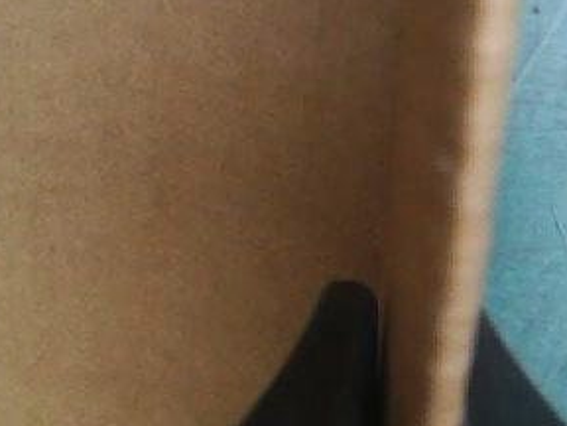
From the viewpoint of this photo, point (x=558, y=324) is 0.247 meters away.
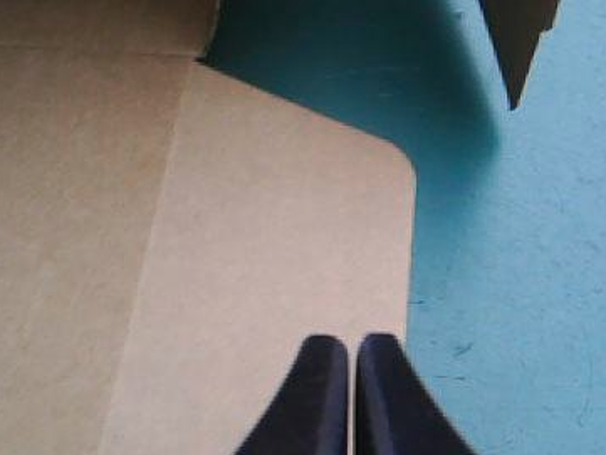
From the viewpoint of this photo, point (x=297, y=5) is 0.369 meters away.
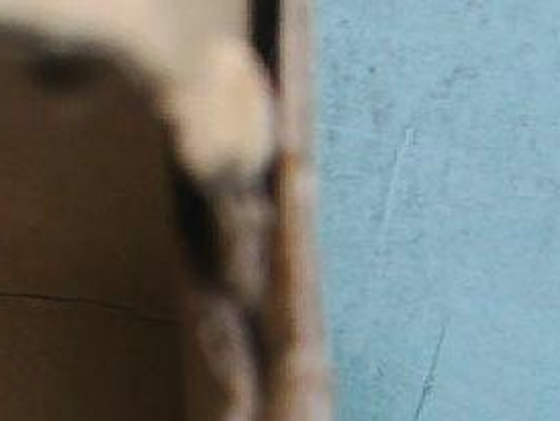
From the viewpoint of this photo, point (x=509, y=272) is 0.261 meters away.
